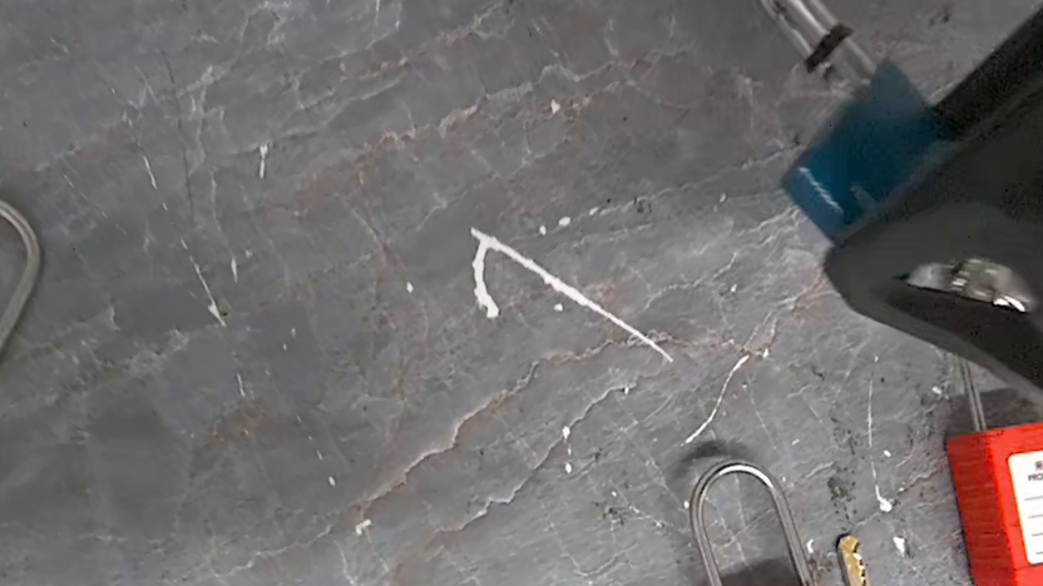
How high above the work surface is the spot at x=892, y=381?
It's 0.0 cm up.
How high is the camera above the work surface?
It's 24.0 cm up.
